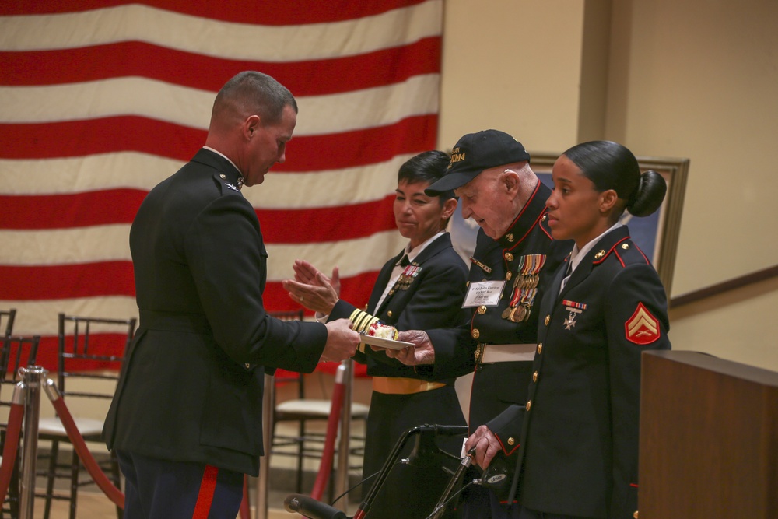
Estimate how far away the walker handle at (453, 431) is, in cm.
455.1
